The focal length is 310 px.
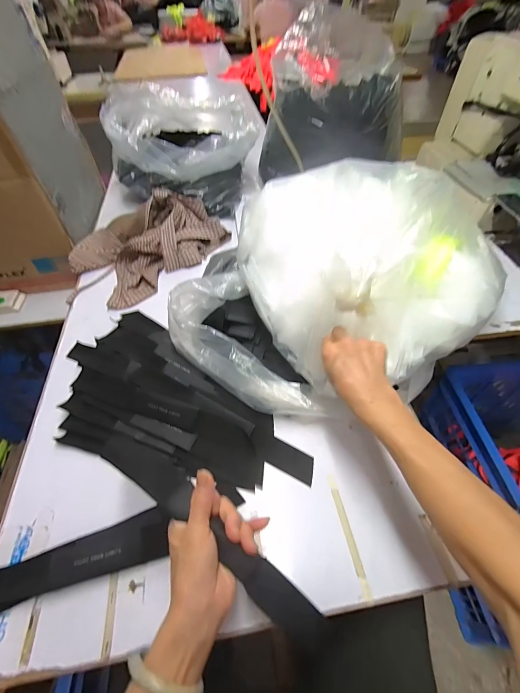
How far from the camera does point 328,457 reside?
46.2 cm

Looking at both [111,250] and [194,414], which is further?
[111,250]

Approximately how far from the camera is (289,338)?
0.497 m

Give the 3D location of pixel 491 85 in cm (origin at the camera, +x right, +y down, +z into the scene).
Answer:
(60.5, -68.4, 81.7)

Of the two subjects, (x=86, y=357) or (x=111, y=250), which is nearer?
(x=86, y=357)

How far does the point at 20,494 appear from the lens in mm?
433

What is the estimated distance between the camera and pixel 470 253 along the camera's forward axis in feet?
1.505

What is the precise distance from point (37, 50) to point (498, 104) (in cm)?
111.3

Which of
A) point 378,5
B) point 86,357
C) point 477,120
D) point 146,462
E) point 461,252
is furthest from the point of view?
point 378,5

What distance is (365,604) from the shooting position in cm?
36.0

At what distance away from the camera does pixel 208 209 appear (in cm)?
85.2

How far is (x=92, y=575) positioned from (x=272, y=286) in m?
0.432

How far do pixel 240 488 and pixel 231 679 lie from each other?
200mm

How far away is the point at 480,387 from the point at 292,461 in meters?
0.807

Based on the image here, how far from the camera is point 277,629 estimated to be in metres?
0.387

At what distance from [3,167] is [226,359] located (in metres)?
0.576

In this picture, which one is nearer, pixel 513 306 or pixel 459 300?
pixel 459 300

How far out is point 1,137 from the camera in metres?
0.562

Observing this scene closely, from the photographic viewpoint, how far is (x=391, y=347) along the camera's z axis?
42.7 cm

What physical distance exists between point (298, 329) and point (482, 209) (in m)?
0.675

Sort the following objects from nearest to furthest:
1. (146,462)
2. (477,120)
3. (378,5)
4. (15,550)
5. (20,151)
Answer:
(146,462) → (15,550) → (20,151) → (477,120) → (378,5)

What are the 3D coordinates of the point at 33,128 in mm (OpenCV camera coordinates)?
(-465, -447, 641)

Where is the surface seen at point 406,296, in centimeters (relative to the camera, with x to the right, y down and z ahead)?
(20.1, -6.8, 42.8)
